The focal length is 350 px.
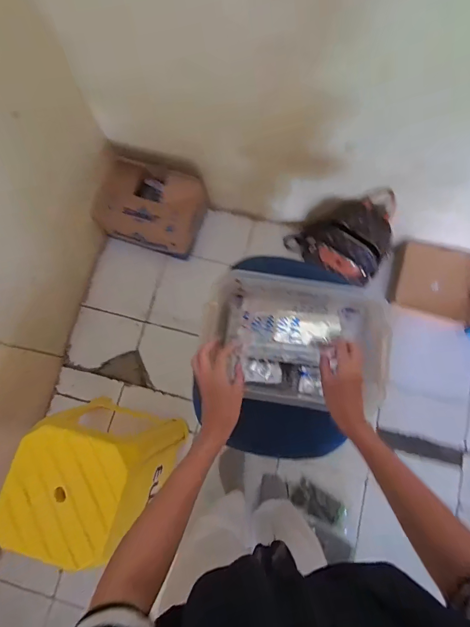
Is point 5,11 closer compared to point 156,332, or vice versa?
point 5,11

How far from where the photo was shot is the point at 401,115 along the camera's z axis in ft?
2.944

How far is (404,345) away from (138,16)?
1.347 m

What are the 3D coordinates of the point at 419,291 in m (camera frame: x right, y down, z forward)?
(0.679, -0.082, 1.296)

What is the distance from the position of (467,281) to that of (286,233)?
2.078 ft

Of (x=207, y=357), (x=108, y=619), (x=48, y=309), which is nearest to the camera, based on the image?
(x=108, y=619)

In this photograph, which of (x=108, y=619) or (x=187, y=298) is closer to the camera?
(x=108, y=619)

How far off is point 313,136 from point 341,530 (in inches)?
45.63

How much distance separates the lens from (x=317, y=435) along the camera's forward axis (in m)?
0.706

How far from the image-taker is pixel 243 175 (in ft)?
3.810

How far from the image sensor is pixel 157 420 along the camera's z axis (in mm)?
1029

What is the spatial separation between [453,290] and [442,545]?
1.034 metres

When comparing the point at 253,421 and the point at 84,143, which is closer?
the point at 253,421

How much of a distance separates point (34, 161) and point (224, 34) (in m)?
0.555

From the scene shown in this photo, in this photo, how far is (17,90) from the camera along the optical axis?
2.635 feet

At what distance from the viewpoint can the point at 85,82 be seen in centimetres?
90.8

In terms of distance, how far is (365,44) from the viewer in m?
0.779

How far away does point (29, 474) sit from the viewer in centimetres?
75.5

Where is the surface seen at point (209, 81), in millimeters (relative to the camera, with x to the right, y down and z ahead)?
(-65, -583, 884)

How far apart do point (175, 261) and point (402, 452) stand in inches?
42.06

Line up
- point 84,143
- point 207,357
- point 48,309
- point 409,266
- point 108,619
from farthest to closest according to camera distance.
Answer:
point 409,266 > point 48,309 > point 84,143 > point 207,357 > point 108,619

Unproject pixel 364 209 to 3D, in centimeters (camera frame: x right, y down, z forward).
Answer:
(40.3, -32.4, 109.5)

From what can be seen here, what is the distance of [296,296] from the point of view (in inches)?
27.56
